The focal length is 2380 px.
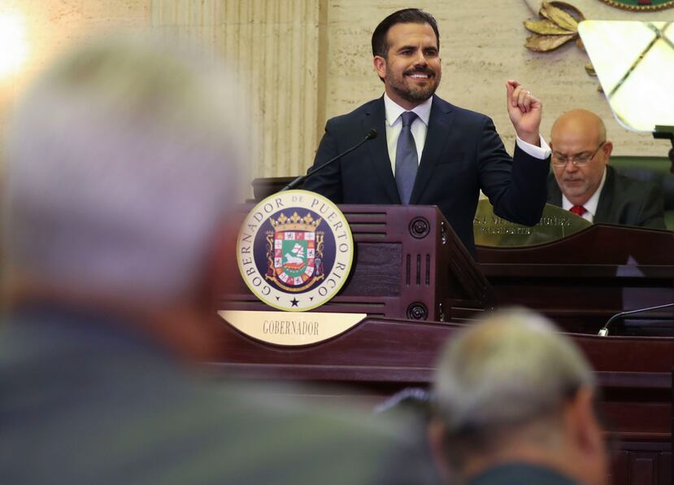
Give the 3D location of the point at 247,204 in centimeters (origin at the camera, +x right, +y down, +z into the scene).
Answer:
(-23, -10, 604)

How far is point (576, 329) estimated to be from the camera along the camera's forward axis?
9.39m

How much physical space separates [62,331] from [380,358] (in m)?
4.26

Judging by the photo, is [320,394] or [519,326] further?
[320,394]

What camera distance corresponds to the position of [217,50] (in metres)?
14.2

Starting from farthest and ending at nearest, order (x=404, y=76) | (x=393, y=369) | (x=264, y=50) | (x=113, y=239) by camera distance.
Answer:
(x=264, y=50), (x=404, y=76), (x=393, y=369), (x=113, y=239)

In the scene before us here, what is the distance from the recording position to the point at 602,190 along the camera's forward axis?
11.5 meters

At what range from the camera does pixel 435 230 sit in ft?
18.8

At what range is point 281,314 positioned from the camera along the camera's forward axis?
18.6 feet

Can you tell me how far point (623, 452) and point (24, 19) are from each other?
410 inches

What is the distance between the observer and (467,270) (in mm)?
6414

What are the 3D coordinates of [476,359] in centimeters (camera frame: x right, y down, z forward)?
(11, 9, 191)

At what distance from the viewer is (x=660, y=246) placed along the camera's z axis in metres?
9.68

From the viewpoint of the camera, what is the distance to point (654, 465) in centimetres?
549

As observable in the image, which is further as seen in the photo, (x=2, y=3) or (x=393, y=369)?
(x=2, y=3)

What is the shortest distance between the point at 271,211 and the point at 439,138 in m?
1.77

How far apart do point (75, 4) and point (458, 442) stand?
1359 cm

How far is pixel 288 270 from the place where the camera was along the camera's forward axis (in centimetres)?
579

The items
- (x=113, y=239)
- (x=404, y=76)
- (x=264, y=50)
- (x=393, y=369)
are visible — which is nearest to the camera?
(x=113, y=239)

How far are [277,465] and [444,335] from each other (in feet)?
13.9

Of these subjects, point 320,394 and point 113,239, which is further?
point 320,394

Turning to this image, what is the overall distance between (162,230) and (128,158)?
0.05 m

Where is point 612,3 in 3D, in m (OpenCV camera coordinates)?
(1.62, -1.40, 13.96)
